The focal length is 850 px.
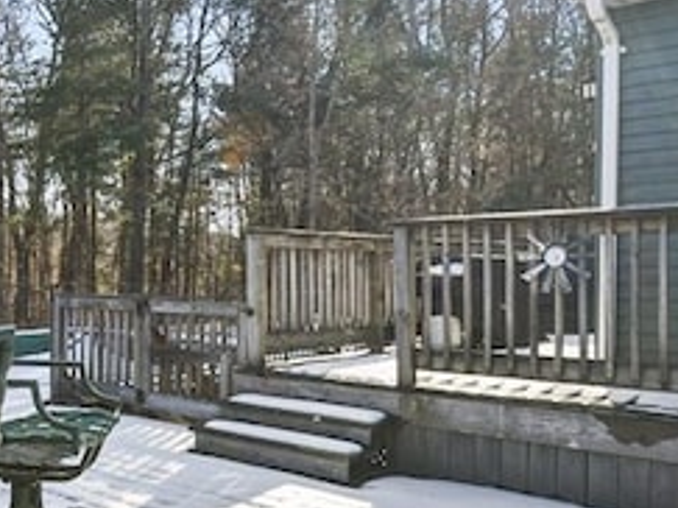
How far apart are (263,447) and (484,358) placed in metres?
1.41

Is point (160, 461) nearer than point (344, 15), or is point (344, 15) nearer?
point (160, 461)

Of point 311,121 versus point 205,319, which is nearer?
point 205,319

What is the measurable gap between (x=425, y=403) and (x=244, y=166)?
11478 millimetres

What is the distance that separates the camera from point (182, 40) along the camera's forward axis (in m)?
15.2

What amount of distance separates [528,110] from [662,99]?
33.2 feet

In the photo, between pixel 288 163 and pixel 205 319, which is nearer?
pixel 205 319

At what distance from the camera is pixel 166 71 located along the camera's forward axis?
564 inches

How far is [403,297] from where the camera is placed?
16.3 feet

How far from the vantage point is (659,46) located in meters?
6.49

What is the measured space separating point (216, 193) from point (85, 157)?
14.4 ft

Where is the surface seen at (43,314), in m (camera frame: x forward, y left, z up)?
(15.00, 5.50, -1.12)

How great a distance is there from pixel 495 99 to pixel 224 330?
37.2 feet

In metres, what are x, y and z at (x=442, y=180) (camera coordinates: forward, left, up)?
(16.34, -1.78, 1.36)

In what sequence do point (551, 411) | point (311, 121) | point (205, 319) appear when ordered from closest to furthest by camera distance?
point (551, 411), point (205, 319), point (311, 121)

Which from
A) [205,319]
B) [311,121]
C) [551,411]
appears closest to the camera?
[551,411]

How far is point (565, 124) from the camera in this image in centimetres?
1637

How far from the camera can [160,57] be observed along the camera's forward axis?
14.0m

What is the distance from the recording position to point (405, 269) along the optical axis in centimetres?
494

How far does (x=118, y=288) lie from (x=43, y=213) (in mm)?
3129

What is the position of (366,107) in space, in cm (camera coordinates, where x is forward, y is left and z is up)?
(1500, -39, 252)

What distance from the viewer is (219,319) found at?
21.0 feet

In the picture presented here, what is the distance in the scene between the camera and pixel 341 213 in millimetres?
15654
